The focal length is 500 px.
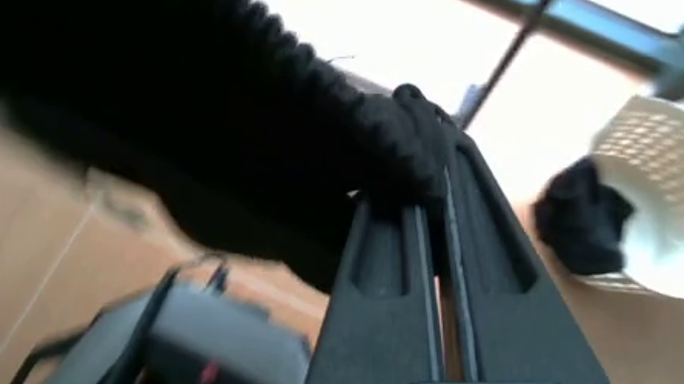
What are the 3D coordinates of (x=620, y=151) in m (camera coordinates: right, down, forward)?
(0.693, -0.101, 1.164)

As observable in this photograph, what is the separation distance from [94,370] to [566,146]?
113.9cm

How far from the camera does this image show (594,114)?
4.002 feet

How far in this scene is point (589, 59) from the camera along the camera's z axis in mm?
1241

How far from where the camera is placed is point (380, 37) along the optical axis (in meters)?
1.257

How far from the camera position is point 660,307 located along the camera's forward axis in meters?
1.103

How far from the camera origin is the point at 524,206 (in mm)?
1196

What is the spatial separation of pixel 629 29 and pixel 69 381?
1.528 meters

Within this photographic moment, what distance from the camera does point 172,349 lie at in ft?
3.293

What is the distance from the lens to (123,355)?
3.196 feet

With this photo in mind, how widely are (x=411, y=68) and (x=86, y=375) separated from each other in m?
0.958

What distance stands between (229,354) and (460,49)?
89.3cm

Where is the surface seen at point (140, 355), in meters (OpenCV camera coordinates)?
(-0.373, 0.305, 0.982)

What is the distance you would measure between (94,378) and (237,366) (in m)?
0.255

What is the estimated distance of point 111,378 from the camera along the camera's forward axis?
964 millimetres

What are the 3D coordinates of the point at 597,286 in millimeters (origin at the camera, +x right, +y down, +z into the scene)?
(593, 219, 1109)

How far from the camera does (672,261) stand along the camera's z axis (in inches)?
44.01

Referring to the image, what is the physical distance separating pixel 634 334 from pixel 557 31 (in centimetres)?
78.0
